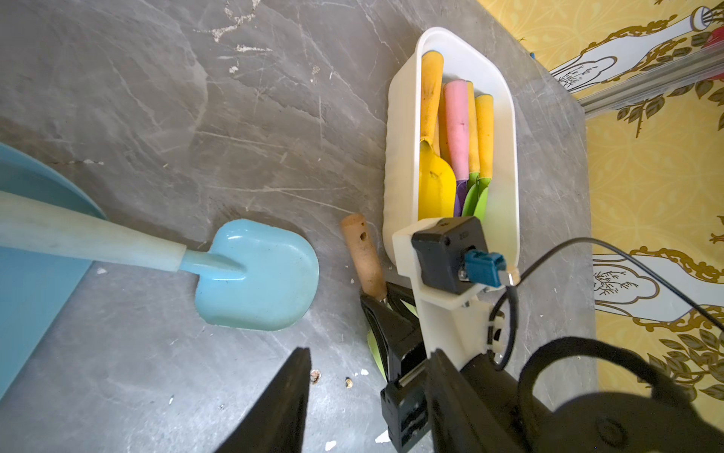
| estimated depth of the stored shovels at pixel column 435, row 184 (cm) | 24.0 |
| range to the storage box at pixel column 394, row 156 (cm) | 25.2 |
| distance between the surface at column 594, row 257 and the storage box at pixel column 394, row 156 (cm) | 66.6 |
| farther of the surface at column 526, row 45 and the surface at column 177, row 415 | surface at column 526, row 45 |
| true distance the surface at column 299, row 193 to the stored shovels at pixel column 435, row 184 (cm) | 12.7 |
| distance from the surface at column 177, row 415 to the surface at column 83, row 101 (cm) | 20.1 |
| the surface at column 566, row 187 distance from viewpoint (cm) | 53.0 |
